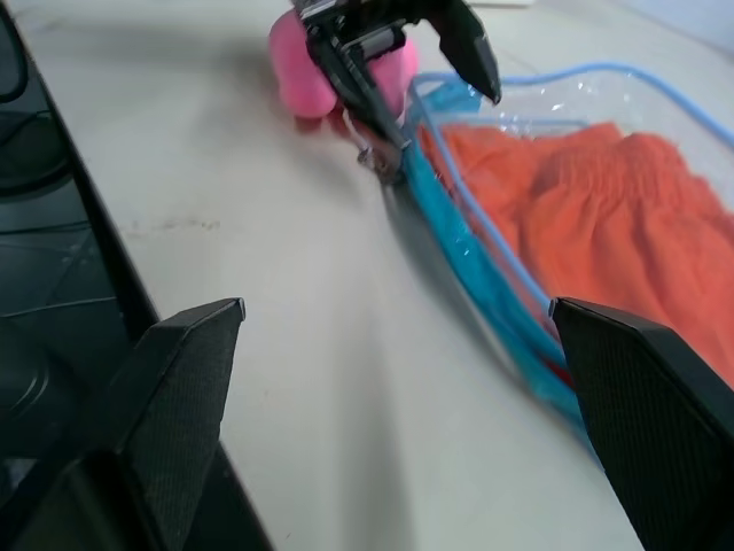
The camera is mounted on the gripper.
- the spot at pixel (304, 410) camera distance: 169 mm.
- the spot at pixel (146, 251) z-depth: 209 mm.
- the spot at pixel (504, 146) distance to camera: 276 mm.
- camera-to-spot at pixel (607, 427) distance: 80 mm.
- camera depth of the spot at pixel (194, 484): 72 mm.
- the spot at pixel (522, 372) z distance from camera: 195 mm.
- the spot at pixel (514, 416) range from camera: 180 mm.
